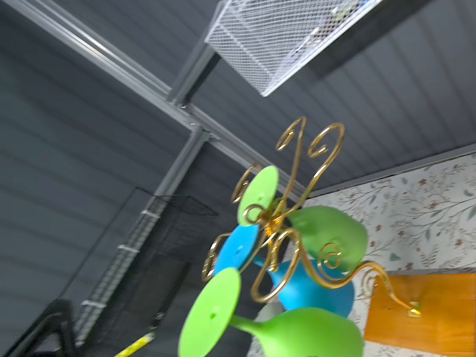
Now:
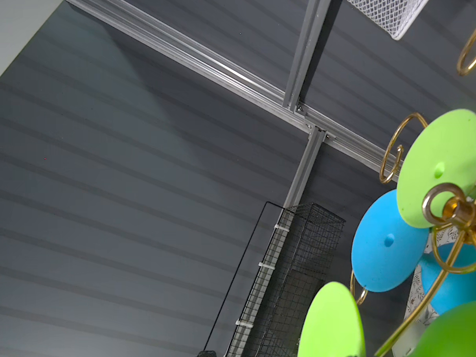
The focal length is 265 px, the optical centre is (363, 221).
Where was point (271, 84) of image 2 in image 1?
[157, 78]
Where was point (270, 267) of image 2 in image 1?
[133, 250]
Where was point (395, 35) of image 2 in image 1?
[263, 93]
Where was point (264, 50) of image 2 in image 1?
[151, 49]
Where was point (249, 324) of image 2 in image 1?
[100, 305]
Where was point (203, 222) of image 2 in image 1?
[52, 197]
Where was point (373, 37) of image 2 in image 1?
hidden
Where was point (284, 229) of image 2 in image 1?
[154, 215]
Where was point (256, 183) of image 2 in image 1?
[126, 167]
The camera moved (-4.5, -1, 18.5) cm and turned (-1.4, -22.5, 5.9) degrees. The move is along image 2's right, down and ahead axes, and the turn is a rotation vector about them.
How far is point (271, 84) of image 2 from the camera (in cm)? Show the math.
Same point in image 1: (157, 78)
Lens distortion: small, but non-square pixels can throw off triangulation
Depth by eye ≈ 65.5 cm
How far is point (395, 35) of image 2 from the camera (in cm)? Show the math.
Same point in image 1: (263, 93)
Lens distortion: small, but non-square pixels can throw off triangulation
Depth by eye ≈ 30.7 cm
